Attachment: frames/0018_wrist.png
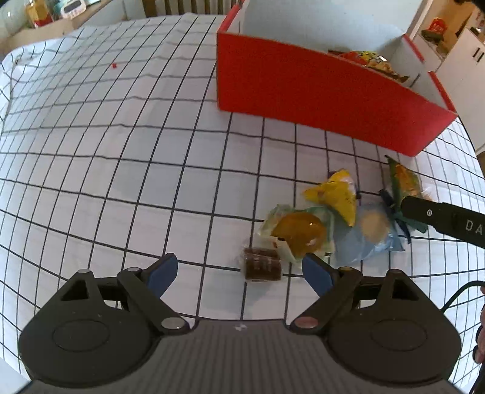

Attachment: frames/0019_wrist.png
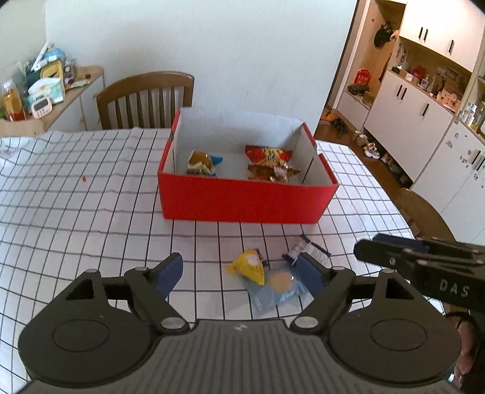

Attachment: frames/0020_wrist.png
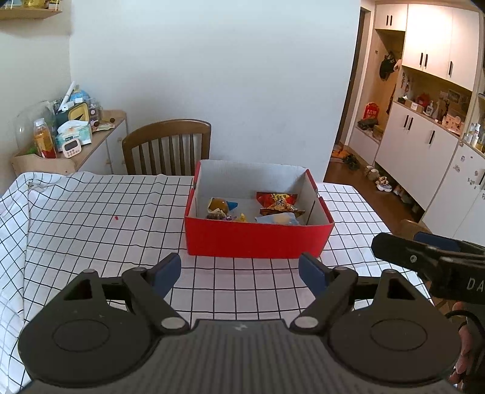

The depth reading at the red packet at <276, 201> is 52.0 centimetres.
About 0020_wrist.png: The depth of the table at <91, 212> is 51.0 centimetres.
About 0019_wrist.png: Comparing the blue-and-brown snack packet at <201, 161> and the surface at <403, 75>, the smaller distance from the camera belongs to the blue-and-brown snack packet at <201, 161>.
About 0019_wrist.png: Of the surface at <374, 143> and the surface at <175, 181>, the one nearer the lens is the surface at <175, 181>.
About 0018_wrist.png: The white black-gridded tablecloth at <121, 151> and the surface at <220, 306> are 19.3 centimetres apart.
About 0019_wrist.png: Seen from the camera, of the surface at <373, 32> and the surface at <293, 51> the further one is the surface at <373, 32>.
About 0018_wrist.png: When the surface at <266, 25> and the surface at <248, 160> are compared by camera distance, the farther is the surface at <266, 25>.
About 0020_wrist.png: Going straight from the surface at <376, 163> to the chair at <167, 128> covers 250.7 centimetres.
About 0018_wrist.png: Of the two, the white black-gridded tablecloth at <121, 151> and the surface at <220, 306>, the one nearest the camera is the surface at <220, 306>.
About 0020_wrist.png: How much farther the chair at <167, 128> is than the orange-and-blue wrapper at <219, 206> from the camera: 51.8 centimetres.
